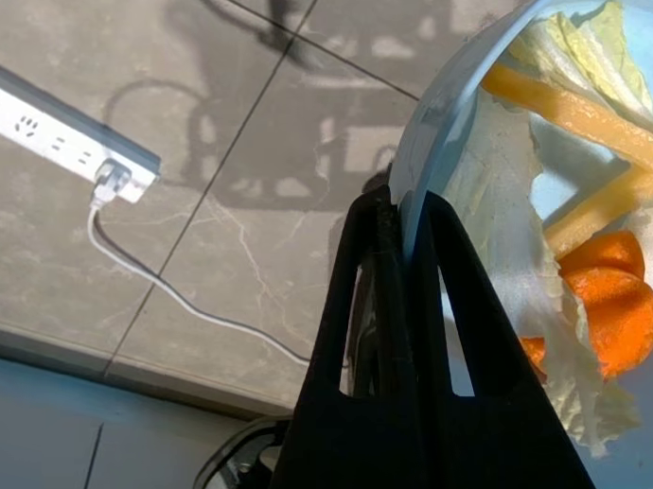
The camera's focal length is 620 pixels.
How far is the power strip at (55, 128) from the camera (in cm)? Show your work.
True size ≈ 6.2 cm
Edges: (41, 155), (68, 105)
Size in the image = √((68 - 41)² + (155 - 105)²) = 57 px
Depth = focal length · true size / size in the image = 620 · 6.2 / 57 = 67.4 cm
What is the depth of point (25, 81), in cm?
64.4
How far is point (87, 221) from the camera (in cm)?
76.9
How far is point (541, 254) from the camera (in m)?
0.144
